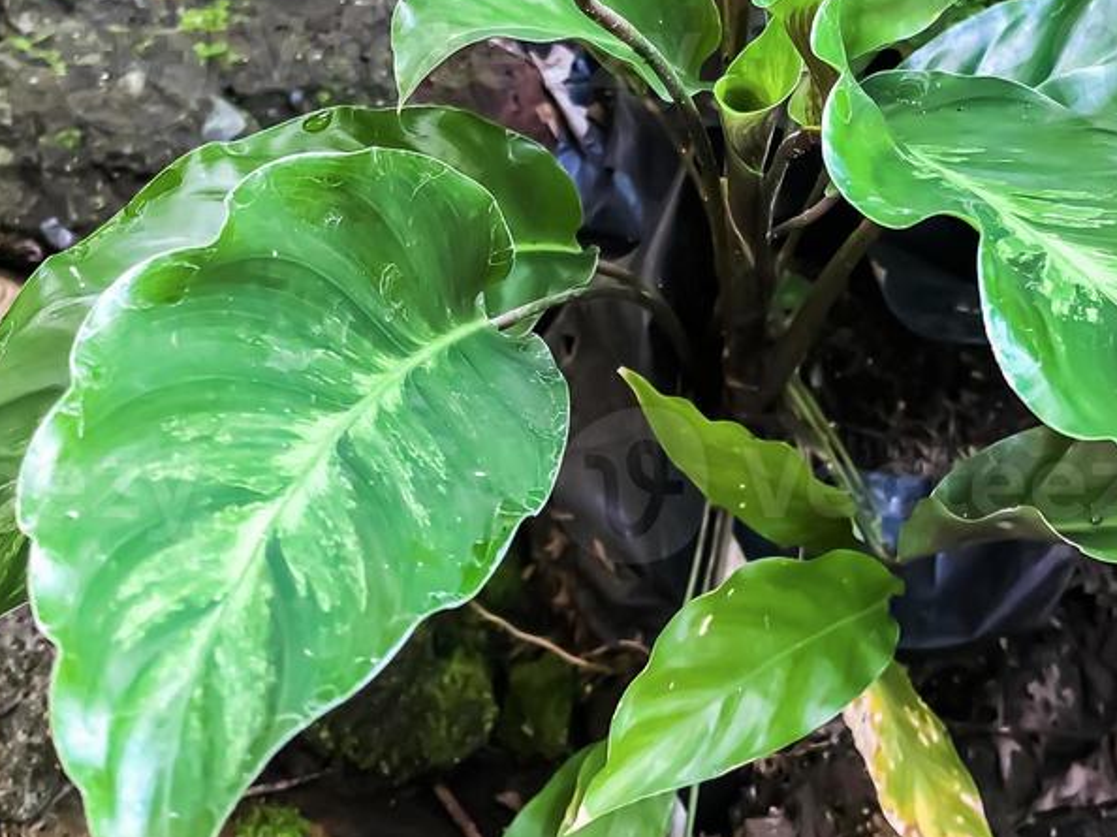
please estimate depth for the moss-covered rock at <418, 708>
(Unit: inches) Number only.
26.5
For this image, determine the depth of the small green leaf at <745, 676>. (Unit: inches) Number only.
21.4
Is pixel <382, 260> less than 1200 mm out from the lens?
yes
